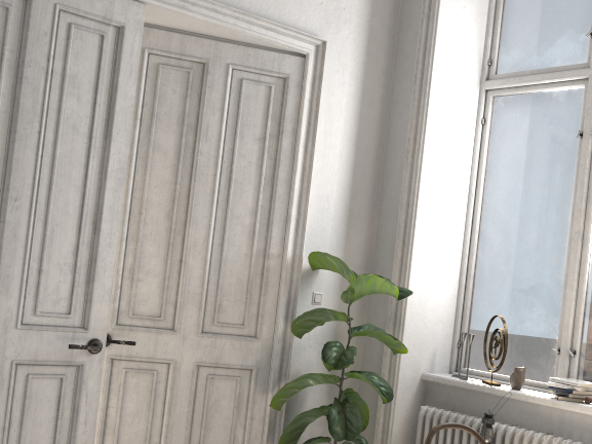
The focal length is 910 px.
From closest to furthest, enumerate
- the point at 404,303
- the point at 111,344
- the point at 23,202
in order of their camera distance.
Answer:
the point at 23,202
the point at 111,344
the point at 404,303

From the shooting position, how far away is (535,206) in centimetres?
560

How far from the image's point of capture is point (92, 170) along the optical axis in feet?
15.9

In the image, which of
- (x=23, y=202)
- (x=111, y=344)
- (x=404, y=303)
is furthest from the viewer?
(x=404, y=303)

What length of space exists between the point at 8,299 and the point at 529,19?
3.60m

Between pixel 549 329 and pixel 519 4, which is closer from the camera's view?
pixel 549 329

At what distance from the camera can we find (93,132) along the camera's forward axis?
483cm

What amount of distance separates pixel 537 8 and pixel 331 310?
235 centimetres

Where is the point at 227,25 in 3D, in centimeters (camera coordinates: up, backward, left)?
(111, -526, 38)

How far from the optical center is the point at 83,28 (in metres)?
4.80

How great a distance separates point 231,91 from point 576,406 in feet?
8.85

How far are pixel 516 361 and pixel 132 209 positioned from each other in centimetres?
250

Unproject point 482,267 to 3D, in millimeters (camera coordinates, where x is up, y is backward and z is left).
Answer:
(-297, -5871, -1221)

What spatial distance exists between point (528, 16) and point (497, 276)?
5.55ft

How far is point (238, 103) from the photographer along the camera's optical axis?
18.2 feet

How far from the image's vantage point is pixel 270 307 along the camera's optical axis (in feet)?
18.1

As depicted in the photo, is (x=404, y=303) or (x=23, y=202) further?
(x=404, y=303)

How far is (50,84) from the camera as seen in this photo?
470 cm

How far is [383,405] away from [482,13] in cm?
266

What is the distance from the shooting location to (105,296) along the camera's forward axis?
16.0 ft

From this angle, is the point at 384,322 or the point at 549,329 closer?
the point at 549,329

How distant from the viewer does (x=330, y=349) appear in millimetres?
5144

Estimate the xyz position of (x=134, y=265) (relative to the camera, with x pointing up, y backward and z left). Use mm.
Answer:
(-254, -5349, 924)
